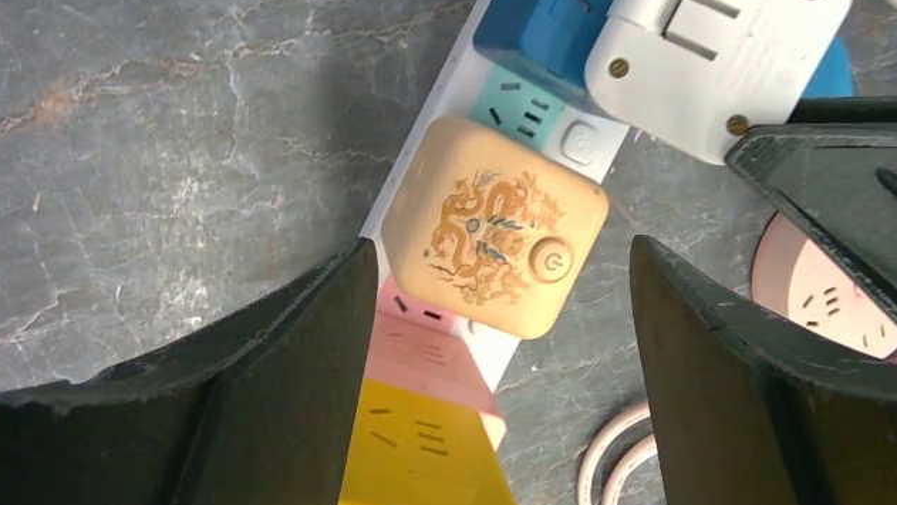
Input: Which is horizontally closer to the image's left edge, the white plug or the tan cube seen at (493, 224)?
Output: the tan cube
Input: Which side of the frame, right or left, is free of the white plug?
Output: left
